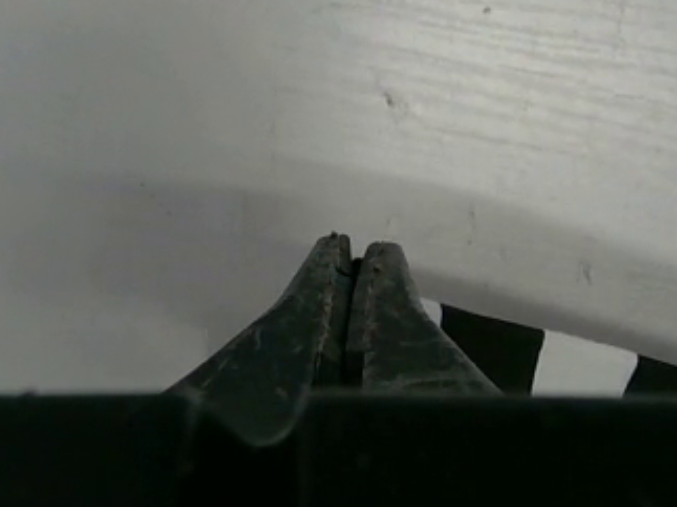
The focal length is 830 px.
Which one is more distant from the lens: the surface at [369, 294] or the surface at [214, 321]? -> the surface at [214, 321]
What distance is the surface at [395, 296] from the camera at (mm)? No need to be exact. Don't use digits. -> one hundred thirteen millimetres
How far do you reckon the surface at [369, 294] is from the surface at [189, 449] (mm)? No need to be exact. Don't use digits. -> seventy-two millimetres
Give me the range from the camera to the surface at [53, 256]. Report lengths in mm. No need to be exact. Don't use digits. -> one hundred ninety-six millimetres
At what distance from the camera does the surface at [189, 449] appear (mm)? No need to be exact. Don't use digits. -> forty-three millimetres
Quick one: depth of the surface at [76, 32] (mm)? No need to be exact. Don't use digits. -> one hundred eighty-five millimetres
